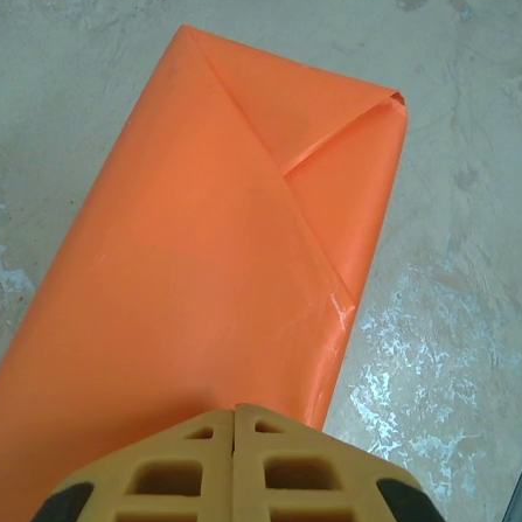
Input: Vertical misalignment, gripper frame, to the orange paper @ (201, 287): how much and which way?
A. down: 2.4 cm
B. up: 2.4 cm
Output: B
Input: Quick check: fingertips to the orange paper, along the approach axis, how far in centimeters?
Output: 1.5 cm
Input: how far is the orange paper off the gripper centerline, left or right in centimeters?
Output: Left: 0.7 cm
